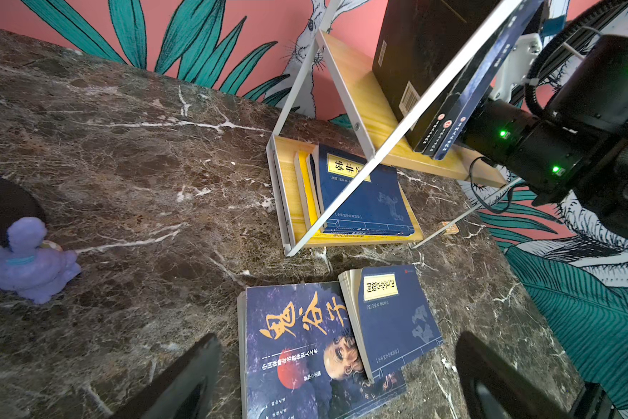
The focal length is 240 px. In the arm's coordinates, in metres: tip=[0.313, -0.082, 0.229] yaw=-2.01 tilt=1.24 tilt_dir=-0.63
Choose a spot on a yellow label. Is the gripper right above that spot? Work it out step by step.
Yellow label: pixel (380, 285)
Going straight down, the gripper lands at: (226, 401)
Error right in the picture: about 0.181 m
Error up in the picture: about 0.135 m
Picture right, in the arm's axes = (cos(yaw), sin(yaw)) = (cos(-2.01), sin(-2.01)) = (-0.425, -0.905)
Picture up, in the arm's axes = (-sin(yaw), cos(yaw)) = (0.905, -0.425)
Move = error right * picture right + error up * picture up = 0.181 * (-0.425, -0.905) + 0.135 * (0.905, -0.425) = (0.045, -0.221) m
Target = tip + move = (0.313, -0.082) + (0.045, -0.221) = (0.358, -0.303) m
Length of the move = sqrt(0.045^2 + (-0.221)^2) = 0.226 m
Lined up (within 0.02 m)? 0.226 >= 0.02, so no
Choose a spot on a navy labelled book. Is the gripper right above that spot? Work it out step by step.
Navy labelled book: pixel (397, 333)
Going straight down, the gripper lands at: (226, 401)
Error right in the picture: about 0.215 m
Error up in the picture: about 0.079 m
Picture right, in the arm's axes = (cos(yaw), sin(yaw)) = (cos(-2.01), sin(-2.01)) = (-0.425, -0.905)
Picture up, in the arm's axes = (-sin(yaw), cos(yaw)) = (0.905, -0.425)
Move = error right * picture right + error up * picture up = 0.215 * (-0.425, -0.905) + 0.079 * (0.905, -0.425) = (-0.020, -0.228) m
Target = tip + move = (0.313, -0.082) + (-0.020, -0.228) = (0.293, -0.310) m
Length of the move = sqrt((-0.020)^2 + (-0.228)^2) = 0.229 m
Lined up (within 0.02 m)? 0.229 >= 0.02, so no
